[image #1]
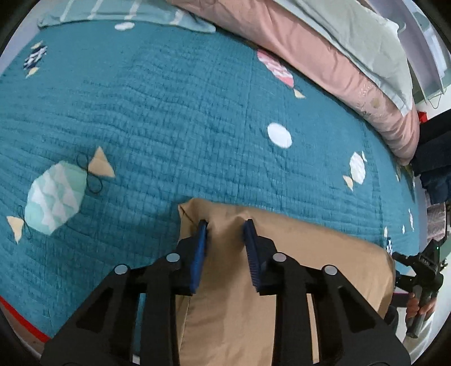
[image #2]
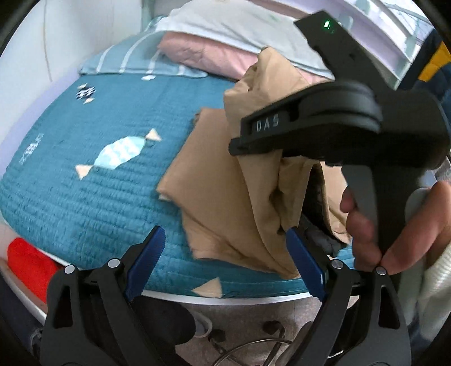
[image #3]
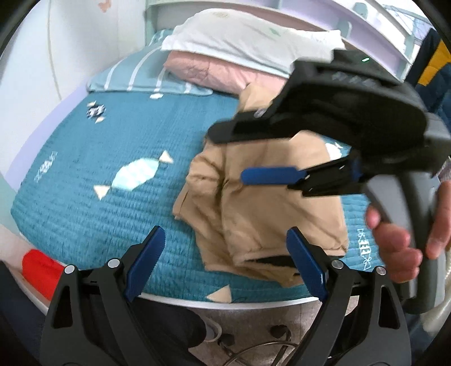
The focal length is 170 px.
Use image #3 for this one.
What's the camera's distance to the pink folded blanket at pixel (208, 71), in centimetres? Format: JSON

{"result_cm": 45.6}

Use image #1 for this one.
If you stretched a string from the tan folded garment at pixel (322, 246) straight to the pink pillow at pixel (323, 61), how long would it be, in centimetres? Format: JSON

{"result_cm": 36.2}

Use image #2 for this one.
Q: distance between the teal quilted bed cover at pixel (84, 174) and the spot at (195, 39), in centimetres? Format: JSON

{"result_cm": 45.5}

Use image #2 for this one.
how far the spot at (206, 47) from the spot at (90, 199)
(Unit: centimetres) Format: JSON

{"result_cm": 48.8}

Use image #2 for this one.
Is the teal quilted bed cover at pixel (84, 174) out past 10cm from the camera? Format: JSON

{"result": true}

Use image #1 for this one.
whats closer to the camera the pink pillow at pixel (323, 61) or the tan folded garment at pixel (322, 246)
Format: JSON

{"result": "tan folded garment"}

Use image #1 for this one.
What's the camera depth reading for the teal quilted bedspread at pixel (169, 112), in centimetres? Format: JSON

{"result_cm": 18.3}

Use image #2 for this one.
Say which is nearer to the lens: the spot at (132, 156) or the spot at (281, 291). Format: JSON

{"result": "spot at (281, 291)"}

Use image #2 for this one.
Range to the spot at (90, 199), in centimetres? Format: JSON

{"result_cm": 21.6}

